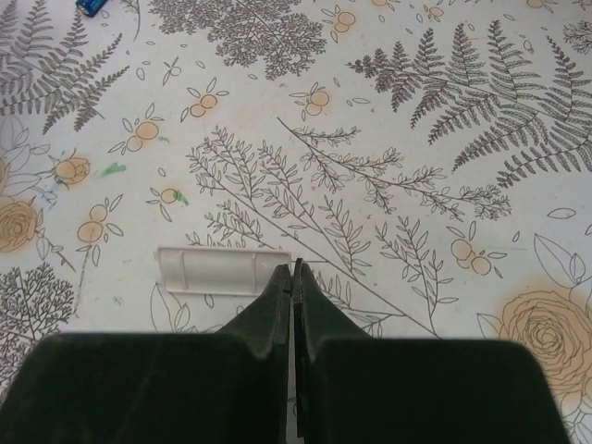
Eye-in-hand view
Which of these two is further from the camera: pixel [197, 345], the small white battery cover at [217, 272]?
I think the small white battery cover at [217, 272].

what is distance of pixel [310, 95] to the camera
Around 196 mm.

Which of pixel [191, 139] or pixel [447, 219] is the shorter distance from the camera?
Pixel [447, 219] is nearer.

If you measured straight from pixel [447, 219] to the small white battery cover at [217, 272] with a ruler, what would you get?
The distance is about 106 mm.

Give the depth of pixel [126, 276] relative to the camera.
Its depth is about 168 mm.

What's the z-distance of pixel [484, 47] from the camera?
Looks like 198 mm.

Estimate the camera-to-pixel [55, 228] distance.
Depth: 179 mm.

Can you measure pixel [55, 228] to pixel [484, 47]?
Roughly 246 mm in a straight line.

